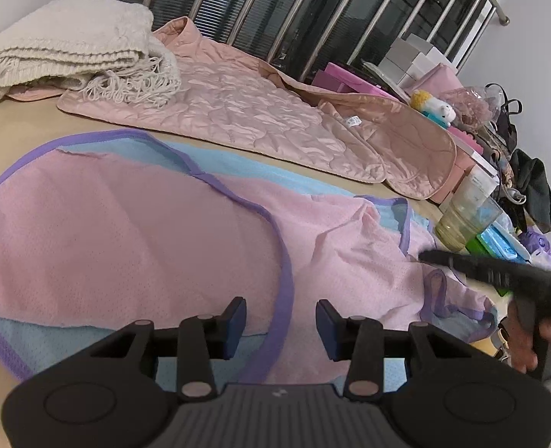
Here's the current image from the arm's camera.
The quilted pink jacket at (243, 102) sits 48 centimeters from the camera.
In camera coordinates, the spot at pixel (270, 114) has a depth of 48 centimeters.
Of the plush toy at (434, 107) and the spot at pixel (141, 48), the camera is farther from the plush toy at (434, 107).
